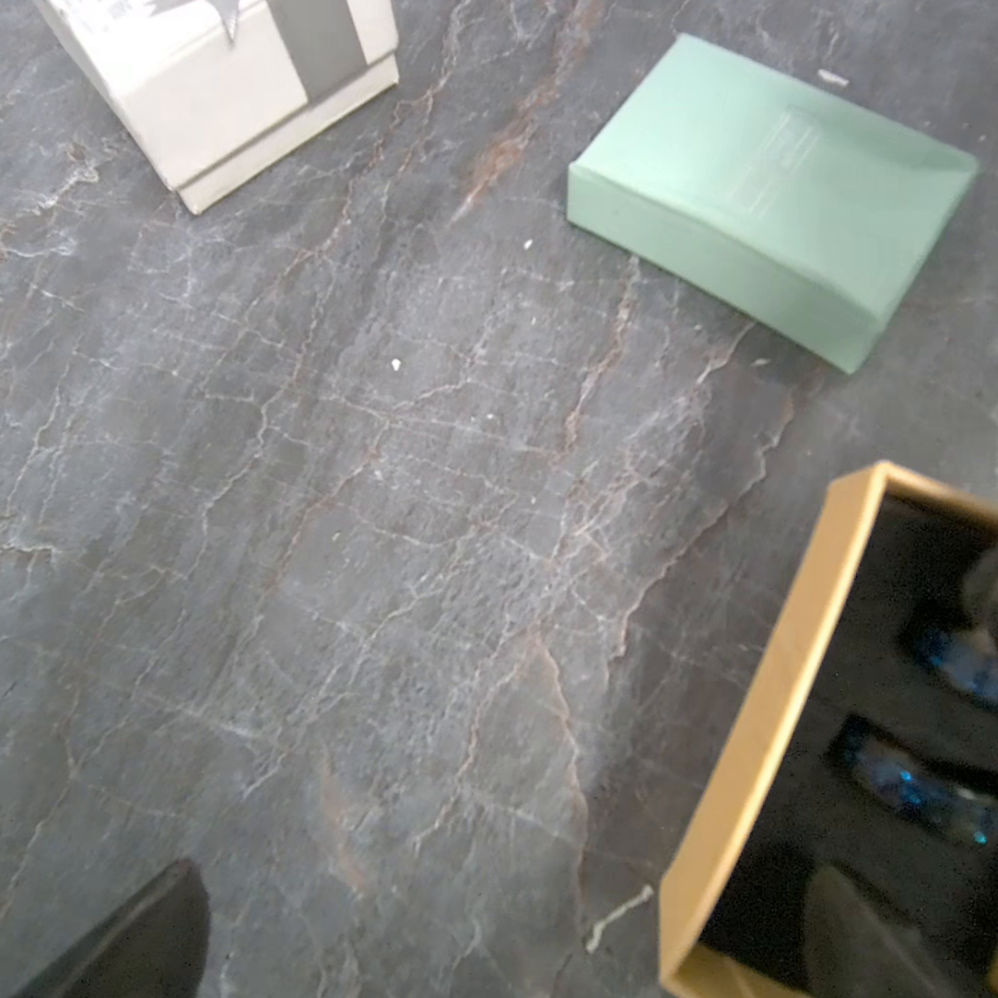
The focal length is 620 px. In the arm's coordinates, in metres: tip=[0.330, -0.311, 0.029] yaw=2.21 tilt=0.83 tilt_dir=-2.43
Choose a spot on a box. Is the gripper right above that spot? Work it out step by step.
Box: pixel (217, 98)
Where the gripper would land: (520, 861)
Error right in the picture ≈ -0.073 m
Error up in the picture ≈ 0.166 m
Picture right, in the arm's axes = (cos(yaw), sin(yaw)) = (cos(2.21), sin(2.21)) = (-0.597, 0.803)
Picture up, in the arm's axes = (-sin(yaw), cos(yaw)) = (-0.803, -0.597)
Move = error right * picture right + error up * picture up = -0.073 * (-0.597, 0.803) + 0.166 * (-0.803, -0.597) = (-0.090, -0.158) m
Target = tip + move = (0.330, -0.311) + (-0.090, -0.158) = (0.240, -0.469) m
Length of the move = sqrt((-0.090)^2 + (-0.158)^2) = 0.182 m
Lined up (within 0.02 m)? 0.182 >= 0.02, so no
